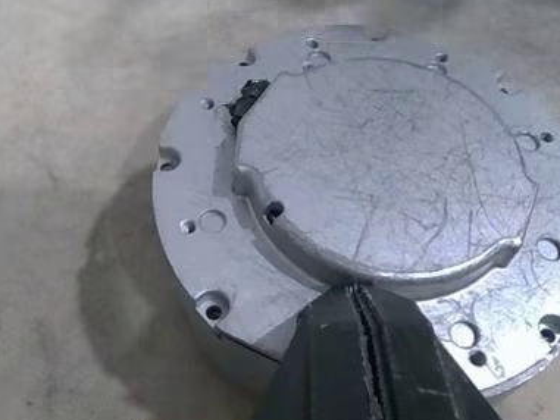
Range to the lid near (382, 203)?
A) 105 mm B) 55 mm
A) 105 mm
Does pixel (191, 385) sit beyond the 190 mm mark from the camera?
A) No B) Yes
A) No
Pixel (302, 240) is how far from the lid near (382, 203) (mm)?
17 mm.
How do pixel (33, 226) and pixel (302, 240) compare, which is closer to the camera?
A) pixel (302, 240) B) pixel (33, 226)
A) pixel (302, 240)
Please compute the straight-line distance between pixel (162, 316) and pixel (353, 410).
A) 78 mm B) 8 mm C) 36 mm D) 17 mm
A) 78 mm
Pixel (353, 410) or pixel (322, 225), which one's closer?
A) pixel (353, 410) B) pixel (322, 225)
A) pixel (353, 410)
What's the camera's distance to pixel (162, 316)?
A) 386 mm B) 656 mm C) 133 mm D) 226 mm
C) 133 mm
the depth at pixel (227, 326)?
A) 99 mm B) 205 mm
A) 99 mm
